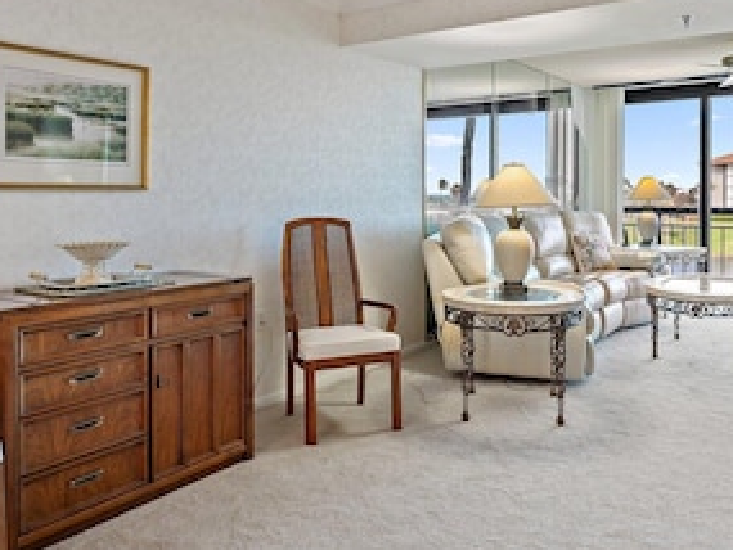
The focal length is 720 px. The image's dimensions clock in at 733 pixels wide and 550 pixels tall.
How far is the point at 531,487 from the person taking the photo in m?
3.10

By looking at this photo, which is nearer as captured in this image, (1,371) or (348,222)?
(1,371)

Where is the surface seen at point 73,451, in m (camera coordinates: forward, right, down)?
(2.85, -1.05, 0.62)

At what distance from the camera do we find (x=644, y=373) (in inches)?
190

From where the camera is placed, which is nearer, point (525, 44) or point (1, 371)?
point (1, 371)

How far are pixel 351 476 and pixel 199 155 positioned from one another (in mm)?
1802

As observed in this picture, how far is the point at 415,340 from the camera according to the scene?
18.7 ft

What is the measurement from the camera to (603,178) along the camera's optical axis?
7981mm

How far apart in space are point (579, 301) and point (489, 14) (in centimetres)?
170

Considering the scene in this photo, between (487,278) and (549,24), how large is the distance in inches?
70.9

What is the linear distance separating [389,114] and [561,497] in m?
3.07

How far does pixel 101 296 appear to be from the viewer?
2873 millimetres

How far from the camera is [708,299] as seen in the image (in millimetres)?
4631

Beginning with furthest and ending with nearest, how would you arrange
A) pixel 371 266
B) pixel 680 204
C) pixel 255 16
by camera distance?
1. pixel 680 204
2. pixel 371 266
3. pixel 255 16

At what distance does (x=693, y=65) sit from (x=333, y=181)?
4.07 metres

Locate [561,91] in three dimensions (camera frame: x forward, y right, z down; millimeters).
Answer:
(7230, 2060, -1935)

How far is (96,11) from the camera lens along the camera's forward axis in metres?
3.29

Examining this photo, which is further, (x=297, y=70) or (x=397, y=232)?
(x=397, y=232)

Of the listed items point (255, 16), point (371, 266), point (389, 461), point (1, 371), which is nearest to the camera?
point (1, 371)

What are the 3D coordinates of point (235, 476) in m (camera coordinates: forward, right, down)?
(3.35, -0.55, 0.85)

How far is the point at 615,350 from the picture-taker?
550cm

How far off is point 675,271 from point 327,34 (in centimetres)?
494

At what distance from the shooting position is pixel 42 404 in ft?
8.99
